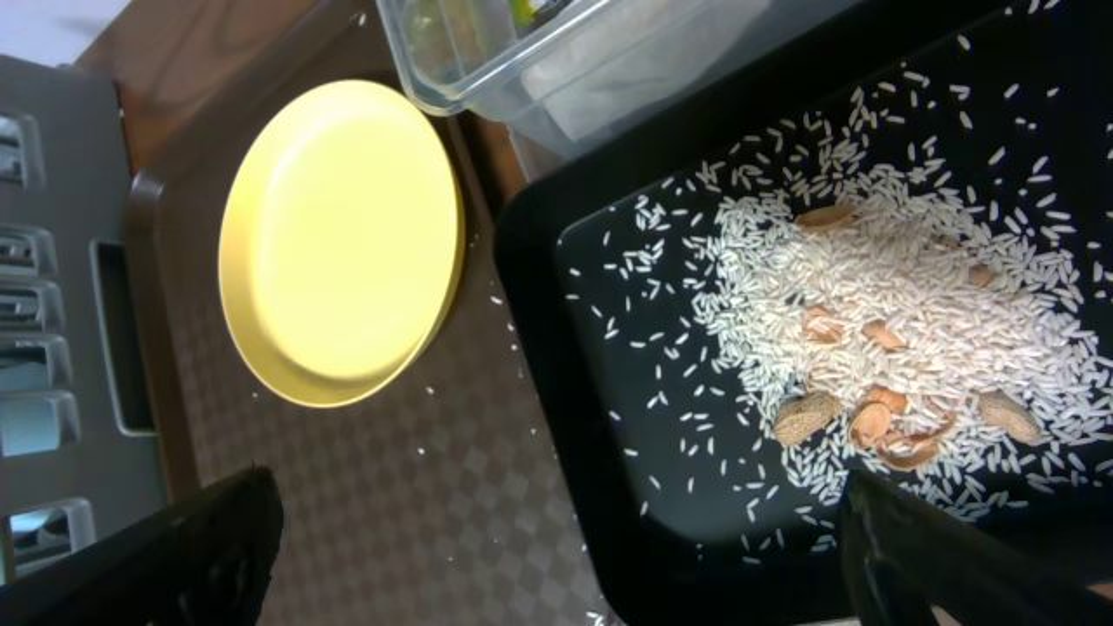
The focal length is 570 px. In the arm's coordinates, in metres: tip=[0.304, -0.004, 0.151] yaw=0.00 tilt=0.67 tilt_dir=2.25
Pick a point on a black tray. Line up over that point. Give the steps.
Black tray: at (583, 392)
Spot straight below the gripper: (721, 422)
Offset right in the picture ≈ -0.060 m
Offset up in the picture ≈ 0.011 m
Picture right, in the arm's axes = (cos(yaw), sin(yaw)) = (cos(0.00), sin(0.00)) = (1.000, 0.000)
Picture up, in the arm's axes = (-sin(yaw), cos(yaw)) = (0.000, 1.000)
Move = offset right × picture right + offset up × picture up = -0.060 × (1.000, 0.000) + 0.011 × (0.000, 1.000) = (-0.060, 0.011) m
New position = tip + move = (0.304, -0.004) + (-0.060, 0.011) = (0.244, 0.007) m
Length of the move = √((-0.060)² + 0.011²) = 0.061 m
Lined up to begin with (within 0.02 m)? 0.061 ≥ 0.02, so no
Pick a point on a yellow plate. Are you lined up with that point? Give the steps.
Yellow plate: at (339, 244)
Spot straight below the gripper: (721, 422)
Offset right in the picture ≈ -0.215 m
Offset up in the picture ≈ 0.091 m
Picture right, in the arm's axes = (cos(yaw), sin(yaw)) = (cos(0.00), sin(0.00)) = (1.000, 0.000)
Picture up, in the arm's axes = (-sin(yaw), cos(yaw)) = (0.000, 1.000)
Move = offset right × picture right + offset up × picture up = -0.215 × (1.000, 0.000) + 0.091 × (0.000, 1.000) = (-0.215, 0.091) m
New position = tip + move = (0.304, -0.004) + (-0.215, 0.091) = (0.089, 0.087) m
Length of the move = √((-0.215)² + 0.091²) = 0.233 m
Lined up (within 0.02 m)? 0.233 ≥ 0.02, so no
